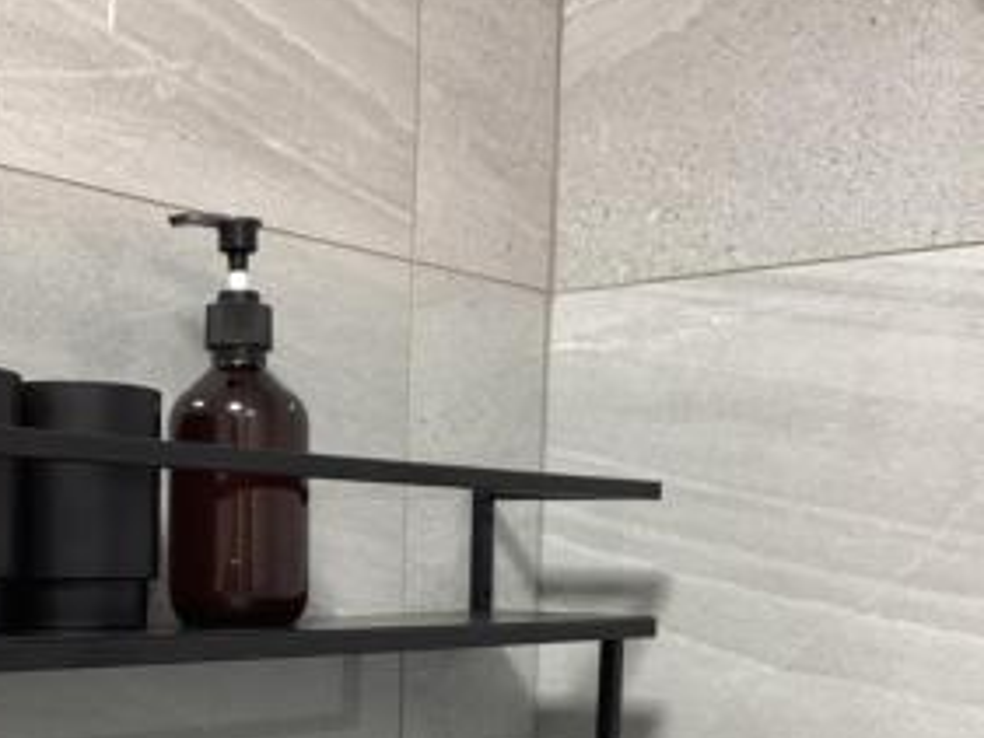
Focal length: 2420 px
Edge to edge, the soap dispenser spans 0.07 m.
The longest visible dimension of the pump nozzle at x=236, y=299 is 0.08 m.
Physically, the soap dispenser is about 0.22 m in length.
